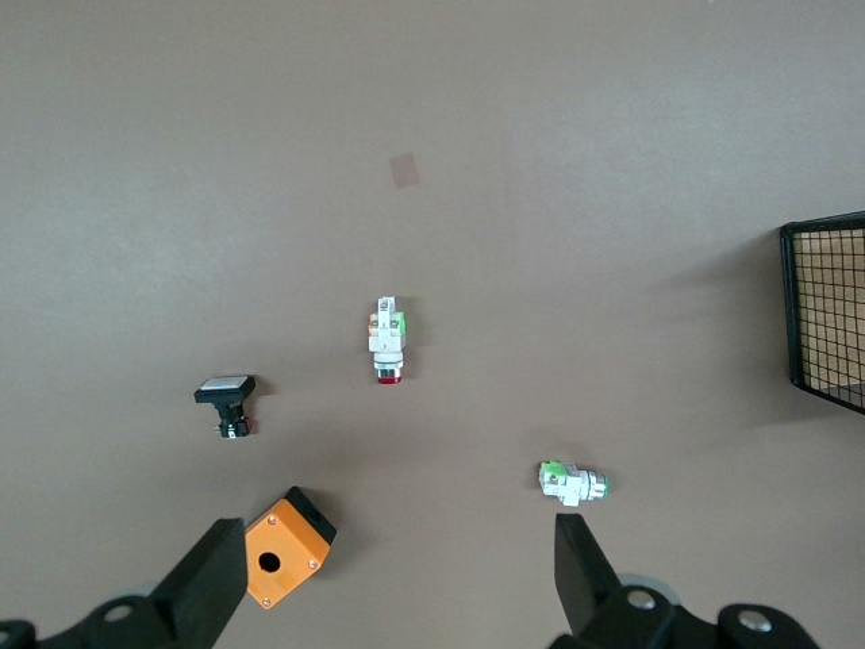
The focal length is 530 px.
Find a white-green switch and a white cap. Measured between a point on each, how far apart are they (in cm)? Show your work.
White-green switch: pixel (575, 482), depth ≈ 50.2 cm
White cap: pixel (226, 403), depth ≈ 51.6 cm
Offset in the image plane ≈ 34.8 cm
Depth offset = 51.6 − 50.2 = 1.4 cm
Total distance = √(offset in the image plane² + depth offset²) = √(34.8² + 1.4²) = 34.8 cm
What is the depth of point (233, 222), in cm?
52.0
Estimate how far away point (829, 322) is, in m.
0.469
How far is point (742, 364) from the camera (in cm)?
50.9
